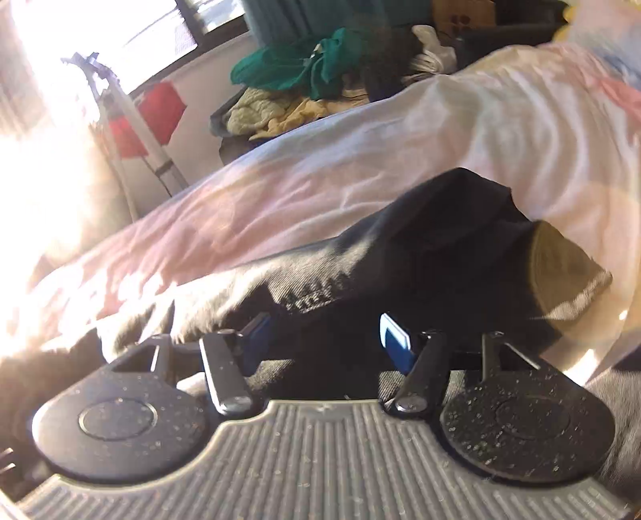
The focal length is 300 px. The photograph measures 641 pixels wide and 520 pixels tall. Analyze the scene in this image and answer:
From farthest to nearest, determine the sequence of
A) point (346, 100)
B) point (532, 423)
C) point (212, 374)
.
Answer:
point (346, 100)
point (212, 374)
point (532, 423)

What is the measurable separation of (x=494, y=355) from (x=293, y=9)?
1464 millimetres

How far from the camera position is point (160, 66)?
1214mm

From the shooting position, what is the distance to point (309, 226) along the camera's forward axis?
0.22 metres

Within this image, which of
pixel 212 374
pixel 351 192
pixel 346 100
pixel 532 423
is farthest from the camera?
pixel 346 100

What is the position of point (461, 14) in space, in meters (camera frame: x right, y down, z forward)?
(0.583, -1.031, 0.889)

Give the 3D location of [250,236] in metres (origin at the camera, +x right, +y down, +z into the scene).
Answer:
(-0.062, -0.012, 0.240)

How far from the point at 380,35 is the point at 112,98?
943 mm

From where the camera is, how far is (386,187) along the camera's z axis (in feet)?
0.78

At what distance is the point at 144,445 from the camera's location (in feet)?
0.15

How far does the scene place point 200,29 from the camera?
112.4 cm

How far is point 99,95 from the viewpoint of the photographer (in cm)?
70.0

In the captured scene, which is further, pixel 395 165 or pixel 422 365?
pixel 395 165

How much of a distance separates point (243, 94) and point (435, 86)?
102.4 centimetres

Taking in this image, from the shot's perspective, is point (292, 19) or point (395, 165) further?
point (292, 19)

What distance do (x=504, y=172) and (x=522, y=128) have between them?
0.277 feet

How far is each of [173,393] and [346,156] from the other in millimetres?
256

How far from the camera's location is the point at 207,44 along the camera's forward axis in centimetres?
118.2

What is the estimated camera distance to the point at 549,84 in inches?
11.19

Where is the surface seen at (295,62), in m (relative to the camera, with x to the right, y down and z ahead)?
(-0.131, -0.782, 1.055)

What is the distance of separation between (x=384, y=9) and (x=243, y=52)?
727mm

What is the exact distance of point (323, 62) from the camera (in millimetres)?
852
